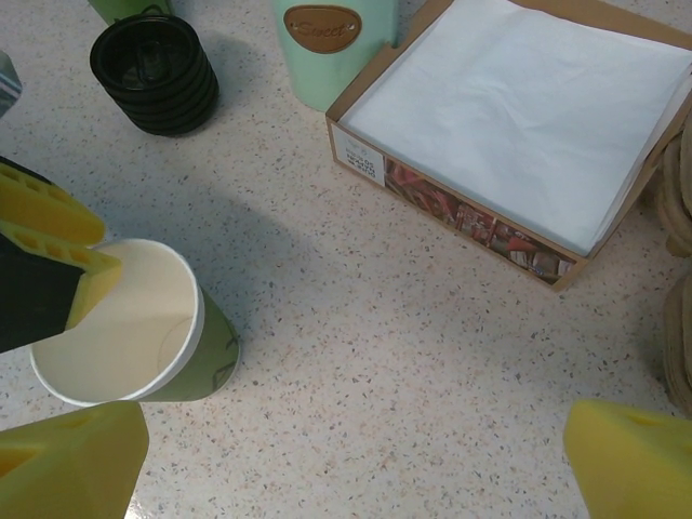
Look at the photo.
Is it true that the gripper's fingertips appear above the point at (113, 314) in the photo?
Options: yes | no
no
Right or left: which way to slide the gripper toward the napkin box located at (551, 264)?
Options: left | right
right
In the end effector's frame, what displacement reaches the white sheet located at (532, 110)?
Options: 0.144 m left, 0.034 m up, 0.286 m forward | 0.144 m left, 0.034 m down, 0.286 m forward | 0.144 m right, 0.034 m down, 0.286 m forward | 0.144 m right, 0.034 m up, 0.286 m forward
0.144 m right, 0.034 m up, 0.286 m forward
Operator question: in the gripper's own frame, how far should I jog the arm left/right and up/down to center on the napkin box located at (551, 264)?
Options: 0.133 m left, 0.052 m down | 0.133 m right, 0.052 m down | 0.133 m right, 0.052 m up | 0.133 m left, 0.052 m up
0.133 m right, 0.052 m down
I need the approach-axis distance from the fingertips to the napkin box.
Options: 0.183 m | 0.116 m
0.183 m
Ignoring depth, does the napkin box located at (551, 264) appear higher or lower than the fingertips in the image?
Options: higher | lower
higher
